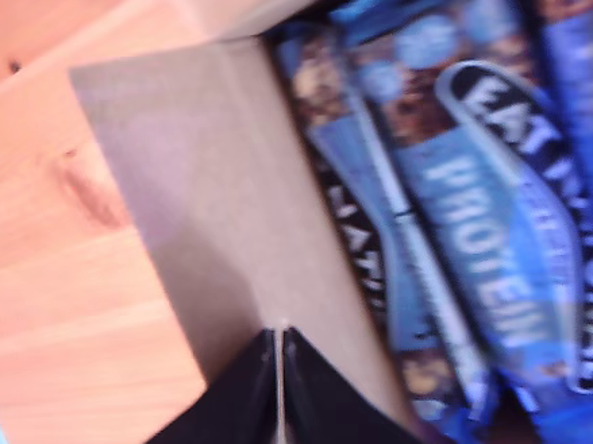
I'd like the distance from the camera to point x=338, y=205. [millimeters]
About 173 mm.

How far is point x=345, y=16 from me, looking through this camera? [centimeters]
About 15.6 cm.

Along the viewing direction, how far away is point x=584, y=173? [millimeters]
About 144 mm.

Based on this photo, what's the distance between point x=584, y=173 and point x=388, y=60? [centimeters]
About 5.2 cm.

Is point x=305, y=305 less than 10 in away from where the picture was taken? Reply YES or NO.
YES.

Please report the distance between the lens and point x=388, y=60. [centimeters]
About 15.1 cm.

